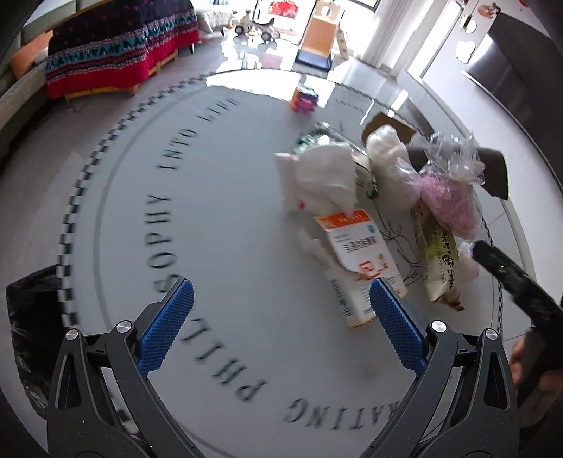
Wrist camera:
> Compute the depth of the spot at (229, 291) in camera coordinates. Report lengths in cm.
16.9 centimeters from the camera.
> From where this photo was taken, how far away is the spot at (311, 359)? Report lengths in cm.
About 15.7 centimeters.
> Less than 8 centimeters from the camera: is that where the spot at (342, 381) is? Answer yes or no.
No
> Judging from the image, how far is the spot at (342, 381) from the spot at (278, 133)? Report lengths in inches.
~12.0 inches
